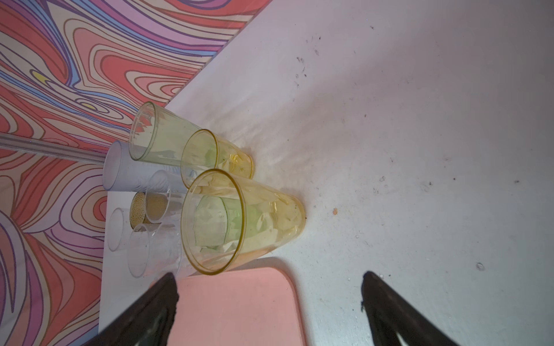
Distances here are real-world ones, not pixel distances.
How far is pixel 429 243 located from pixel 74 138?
0.973m

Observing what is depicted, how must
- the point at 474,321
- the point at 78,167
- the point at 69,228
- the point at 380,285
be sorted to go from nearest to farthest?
1. the point at 380,285
2. the point at 474,321
3. the point at 69,228
4. the point at 78,167

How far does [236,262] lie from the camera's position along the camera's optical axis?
0.152m

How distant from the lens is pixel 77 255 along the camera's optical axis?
65.4 centimetres

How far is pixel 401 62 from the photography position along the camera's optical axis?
8.86 inches

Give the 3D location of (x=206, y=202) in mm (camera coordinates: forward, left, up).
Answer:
(204, 62, -30)

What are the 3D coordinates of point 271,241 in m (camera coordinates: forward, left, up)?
(0.187, -0.006, -0.063)

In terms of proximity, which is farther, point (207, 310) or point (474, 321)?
point (207, 310)

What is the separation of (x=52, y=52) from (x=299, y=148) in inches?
22.57

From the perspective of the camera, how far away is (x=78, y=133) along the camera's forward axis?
2.149 feet

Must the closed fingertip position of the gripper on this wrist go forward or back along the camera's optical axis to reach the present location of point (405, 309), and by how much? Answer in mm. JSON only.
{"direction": "back", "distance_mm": 27}

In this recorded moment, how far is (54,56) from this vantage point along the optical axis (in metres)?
0.434

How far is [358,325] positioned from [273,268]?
110mm

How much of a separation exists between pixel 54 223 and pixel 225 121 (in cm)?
70.2

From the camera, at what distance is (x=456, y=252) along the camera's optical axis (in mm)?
175

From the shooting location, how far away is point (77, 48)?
42.5 centimetres

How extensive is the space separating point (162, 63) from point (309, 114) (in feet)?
1.376

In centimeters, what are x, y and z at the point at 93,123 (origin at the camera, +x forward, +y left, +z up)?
(62.8, 55.5, 14.8)

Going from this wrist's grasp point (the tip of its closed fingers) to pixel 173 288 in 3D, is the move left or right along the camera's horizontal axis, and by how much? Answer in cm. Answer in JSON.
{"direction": "left", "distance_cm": 4.2}

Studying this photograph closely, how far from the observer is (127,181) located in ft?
1.067

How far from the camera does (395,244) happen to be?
0.661 feet

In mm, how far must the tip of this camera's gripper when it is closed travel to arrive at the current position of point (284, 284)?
193

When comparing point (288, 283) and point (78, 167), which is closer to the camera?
point (288, 283)

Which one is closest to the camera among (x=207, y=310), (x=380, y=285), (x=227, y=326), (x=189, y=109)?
(x=380, y=285)

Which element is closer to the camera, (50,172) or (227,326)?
(227,326)

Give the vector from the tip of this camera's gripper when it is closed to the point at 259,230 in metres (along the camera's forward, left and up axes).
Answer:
(0.065, 0.004, 0.006)

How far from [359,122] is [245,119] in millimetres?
196
